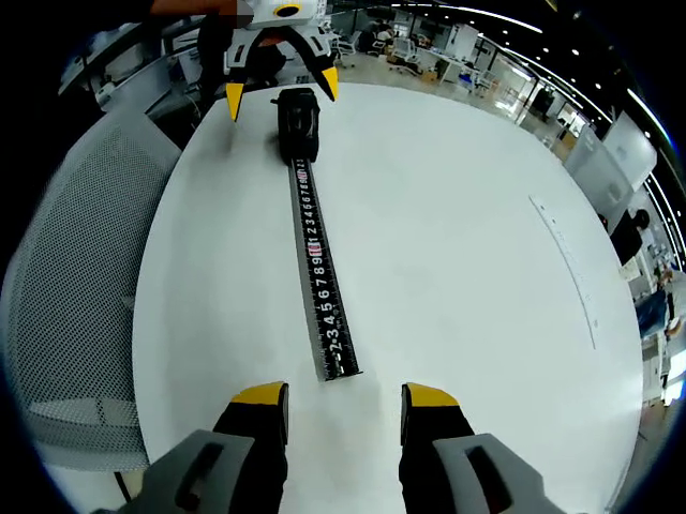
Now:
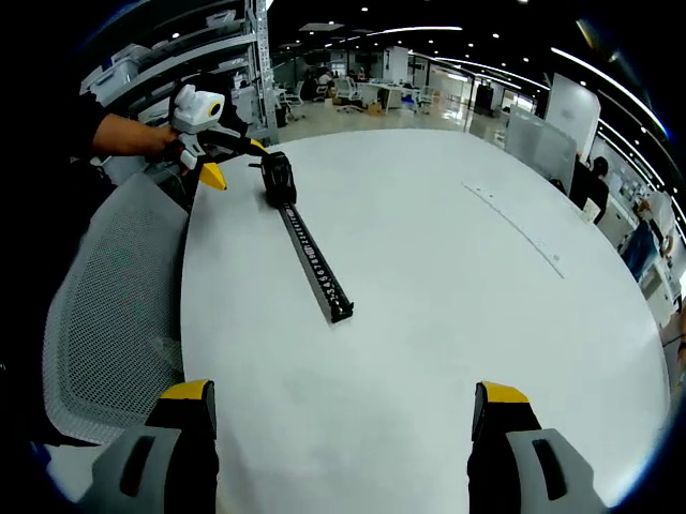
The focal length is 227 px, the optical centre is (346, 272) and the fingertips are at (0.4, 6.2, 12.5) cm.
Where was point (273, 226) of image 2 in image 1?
[276, 186]
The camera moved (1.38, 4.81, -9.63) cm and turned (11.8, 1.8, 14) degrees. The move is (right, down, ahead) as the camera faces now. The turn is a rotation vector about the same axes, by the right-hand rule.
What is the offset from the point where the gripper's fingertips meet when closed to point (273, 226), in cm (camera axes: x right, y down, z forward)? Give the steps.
Same point in image 1: (276, 186)
Lens distortion: small
With the camera's turn undone = (276, 186) rotated by (-11.8, -1.8, -14) degrees = (259, 254)
Shift in y = 254 - 226 = 28 px
Pixels from centre = 254 - 272 = -18 px
Depth = (focal length * move down - pixels from centre * move ahead) / shift = (227 * 4.81 - (-18) * (-9.63)) / 28 = (1091.87 - 173.34) / 28 = 918.53 / 28 = 32.8 cm
Right of the camera ≈ -11.1 cm
Down from the camera ≈ -7.0 cm
Offset = (right, down, depth) - fingertips = (-11.1, -7.0, 32.8) - (0.4, 6.2, 12.5) = (-11.5, -13.2, 20.3) cm
Between the fingers? no
